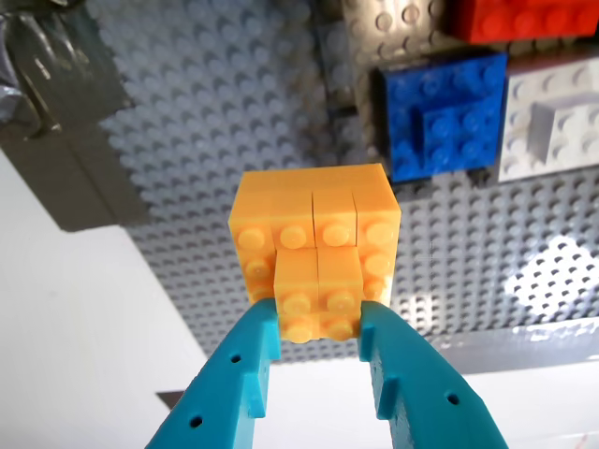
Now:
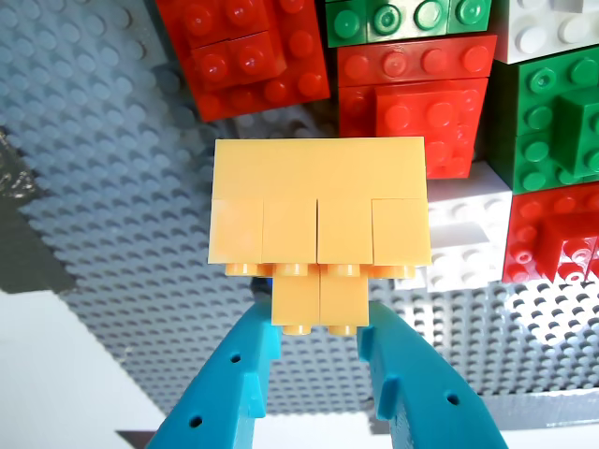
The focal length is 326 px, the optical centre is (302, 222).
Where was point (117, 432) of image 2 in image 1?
[156, 394]
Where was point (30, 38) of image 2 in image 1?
out of view
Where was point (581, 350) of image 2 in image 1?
out of view
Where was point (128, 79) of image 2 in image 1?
out of view
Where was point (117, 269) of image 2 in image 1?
[193, 195]
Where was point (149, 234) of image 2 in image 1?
[232, 153]
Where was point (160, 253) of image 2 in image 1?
[240, 174]
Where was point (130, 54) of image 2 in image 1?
out of view
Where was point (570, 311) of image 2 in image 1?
out of view
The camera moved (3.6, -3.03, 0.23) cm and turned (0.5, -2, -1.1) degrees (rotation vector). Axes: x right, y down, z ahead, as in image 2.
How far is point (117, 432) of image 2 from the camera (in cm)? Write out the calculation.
Same point in image 1: (156, 394)
Lens distortion: small
Corrected for the turn = (156, 394) rotated by (-0.5, 2, 1.1) degrees = (166, 392)
Shift in x = 166 - 117 = 49 px
Pixels from centre = 166 - 302 = -136 px
Depth = (focal length × move right - pixels from centre × move ahead) / shift = (326 × 3.6 - (-136) × 0.23) / 49 = (1173.6 - (-31.28)) / 49 = 1204.88 / 49 = 24.6 cm
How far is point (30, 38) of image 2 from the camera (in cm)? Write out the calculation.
Same point in image 1: out of view, so can't triangulate
Estimated depth ≈ 8.8 cm
